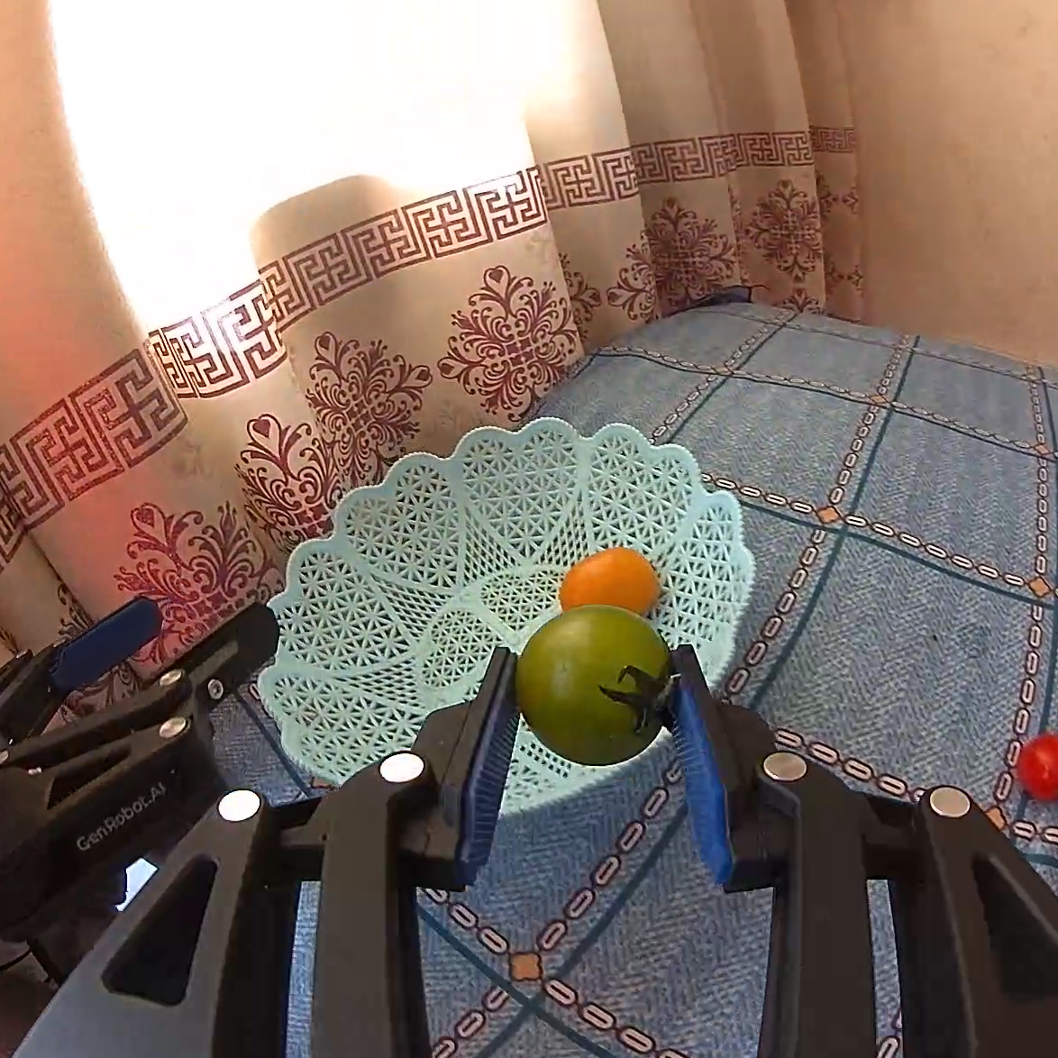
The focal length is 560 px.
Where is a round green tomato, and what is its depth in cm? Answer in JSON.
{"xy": [590, 680], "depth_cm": 10.4}
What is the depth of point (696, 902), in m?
0.155
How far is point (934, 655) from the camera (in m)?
0.207
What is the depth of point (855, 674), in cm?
21.0
